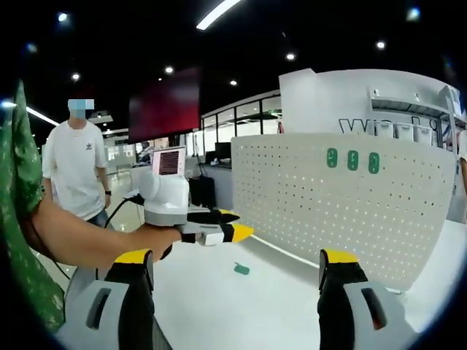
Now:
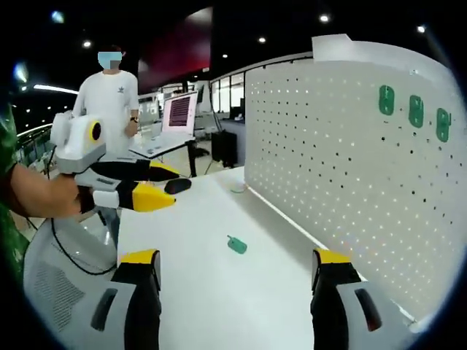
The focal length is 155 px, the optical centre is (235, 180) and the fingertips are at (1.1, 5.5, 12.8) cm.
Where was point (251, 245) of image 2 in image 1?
[252, 268]
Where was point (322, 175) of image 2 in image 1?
[294, 211]
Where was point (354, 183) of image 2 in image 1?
[316, 213]
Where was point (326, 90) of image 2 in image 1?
[291, 154]
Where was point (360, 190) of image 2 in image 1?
[321, 216]
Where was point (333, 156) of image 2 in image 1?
[300, 198]
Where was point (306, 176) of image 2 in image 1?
[283, 214]
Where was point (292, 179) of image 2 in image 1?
[273, 217]
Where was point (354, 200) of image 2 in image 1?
[318, 224]
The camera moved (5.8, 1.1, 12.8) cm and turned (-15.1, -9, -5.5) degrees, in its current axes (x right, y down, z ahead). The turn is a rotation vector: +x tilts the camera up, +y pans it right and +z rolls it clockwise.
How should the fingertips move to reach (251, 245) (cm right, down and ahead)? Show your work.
In image 1: (252, 268)
Lens distortion: too large to triangulate
Estimated depth ≈ 30.9 cm
Right of the camera ≈ 3.3 cm
Down from the camera ≈ 14.0 cm
Offset = (right, down, depth) - fingertips = (3.3, 14.0, 30.9) - (1.1, 5.5, 12.8) = (2.2, 8.5, 18.1) cm
Between the fingers? no
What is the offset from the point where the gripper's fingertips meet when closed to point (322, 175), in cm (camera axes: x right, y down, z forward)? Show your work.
In image 1: (294, 211)
Lens distortion: too large to triangulate
Estimated depth ≈ 25.8 cm
Right of the camera ≈ 16.4 cm
Down from the camera ≈ -1.0 cm
Offset = (right, down, depth) - fingertips = (16.4, -1.0, 25.8) - (1.1, 5.5, 12.8) = (15.3, -6.5, 13.0) cm
Between the fingers? no
